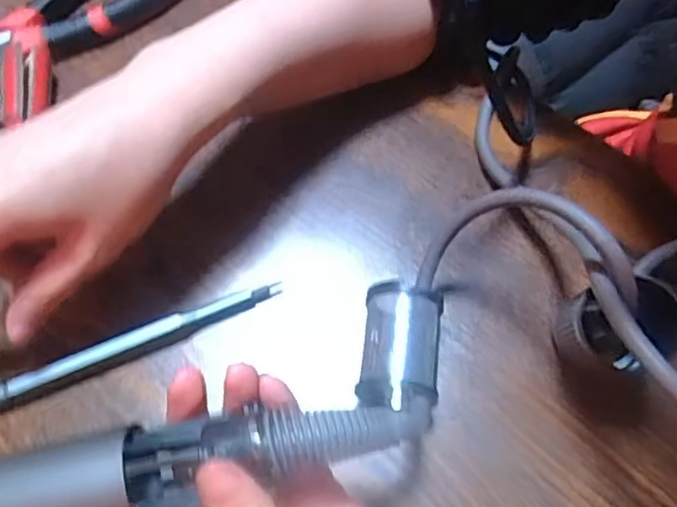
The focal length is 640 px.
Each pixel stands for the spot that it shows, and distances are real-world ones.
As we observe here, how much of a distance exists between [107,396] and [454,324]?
159 millimetres

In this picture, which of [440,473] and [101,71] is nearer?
[440,473]

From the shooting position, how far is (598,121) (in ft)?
1.774

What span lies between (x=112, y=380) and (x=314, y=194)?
0.131m

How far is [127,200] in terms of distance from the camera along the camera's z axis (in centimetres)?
24.0

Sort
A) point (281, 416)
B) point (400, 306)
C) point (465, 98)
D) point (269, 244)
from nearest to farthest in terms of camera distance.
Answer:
point (281, 416) < point (400, 306) < point (269, 244) < point (465, 98)

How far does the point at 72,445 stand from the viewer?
0.208m

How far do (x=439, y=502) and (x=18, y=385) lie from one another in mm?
183

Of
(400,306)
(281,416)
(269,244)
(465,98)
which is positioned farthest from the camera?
(465,98)

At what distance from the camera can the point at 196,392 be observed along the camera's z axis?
8.34 inches

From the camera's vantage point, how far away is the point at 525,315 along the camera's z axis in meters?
0.296

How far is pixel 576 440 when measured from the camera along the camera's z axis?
0.272m

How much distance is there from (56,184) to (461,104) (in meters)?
0.216

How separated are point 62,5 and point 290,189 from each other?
188mm

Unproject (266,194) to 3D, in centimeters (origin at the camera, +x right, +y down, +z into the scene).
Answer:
(-3.7, -3.1, 32.7)

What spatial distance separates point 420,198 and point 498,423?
11.2 cm

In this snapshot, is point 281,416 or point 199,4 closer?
point 281,416

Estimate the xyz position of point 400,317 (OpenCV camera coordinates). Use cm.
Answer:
(2.5, 2.6, 26.4)

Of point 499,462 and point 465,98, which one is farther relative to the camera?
point 465,98

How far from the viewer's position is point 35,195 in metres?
0.223

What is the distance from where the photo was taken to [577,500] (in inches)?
10.32

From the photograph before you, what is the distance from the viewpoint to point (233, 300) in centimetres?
29.1

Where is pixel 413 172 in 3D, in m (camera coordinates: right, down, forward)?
(0.038, -0.041, 0.328)
